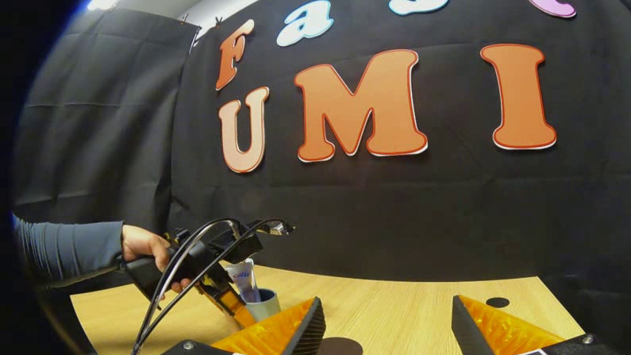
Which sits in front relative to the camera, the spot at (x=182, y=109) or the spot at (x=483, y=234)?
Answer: The spot at (x=483, y=234).
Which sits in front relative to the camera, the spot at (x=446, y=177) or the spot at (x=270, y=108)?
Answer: The spot at (x=446, y=177).
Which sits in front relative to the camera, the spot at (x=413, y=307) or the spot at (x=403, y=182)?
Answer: The spot at (x=413, y=307).
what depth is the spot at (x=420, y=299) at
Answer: 19 in.
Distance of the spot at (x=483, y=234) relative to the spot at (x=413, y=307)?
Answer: 10 in.
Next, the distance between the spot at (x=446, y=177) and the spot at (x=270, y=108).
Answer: 22 in.
